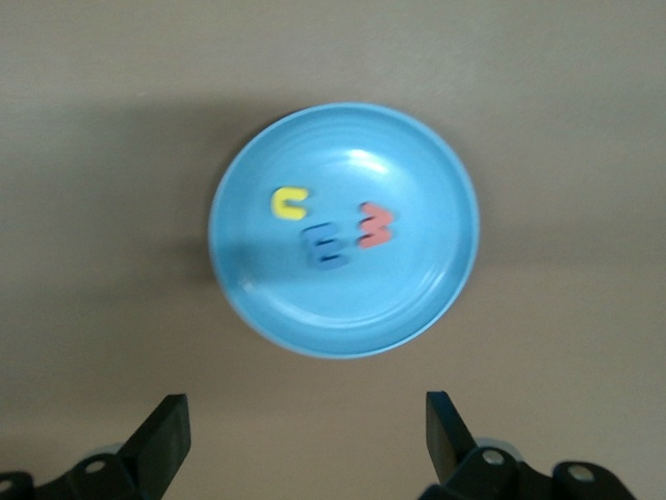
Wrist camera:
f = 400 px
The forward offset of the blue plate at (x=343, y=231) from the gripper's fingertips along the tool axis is 159 millimeters.
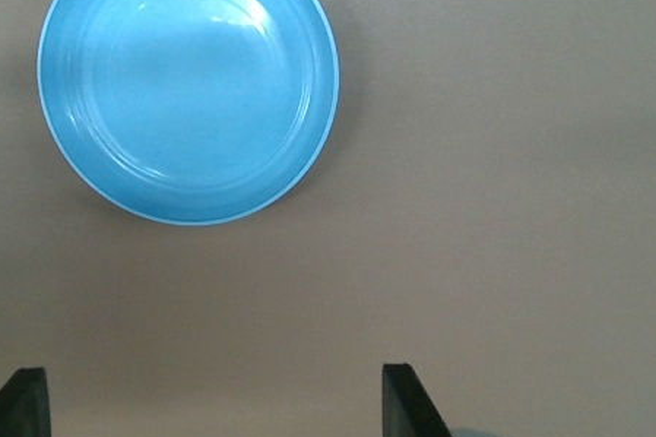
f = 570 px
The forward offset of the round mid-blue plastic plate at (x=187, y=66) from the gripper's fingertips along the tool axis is 234 millimeters.
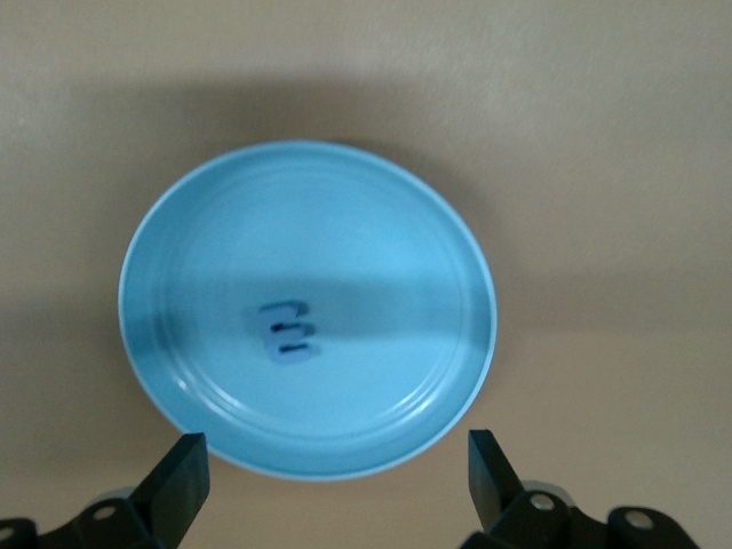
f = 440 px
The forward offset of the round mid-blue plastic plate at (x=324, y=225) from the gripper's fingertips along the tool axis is 77 millimeters.
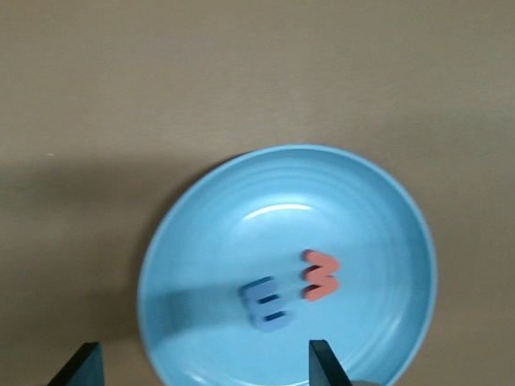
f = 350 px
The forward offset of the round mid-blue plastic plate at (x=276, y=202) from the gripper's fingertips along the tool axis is 76 millimeters.
